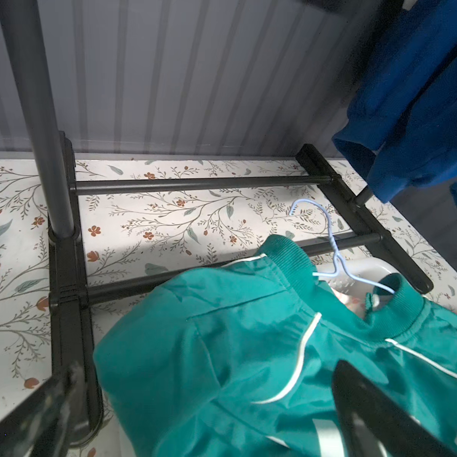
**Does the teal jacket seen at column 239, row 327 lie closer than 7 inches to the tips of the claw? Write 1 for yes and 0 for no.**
1

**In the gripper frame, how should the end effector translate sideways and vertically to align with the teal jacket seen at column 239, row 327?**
right: 0.9 inches / down: 1.9 inches

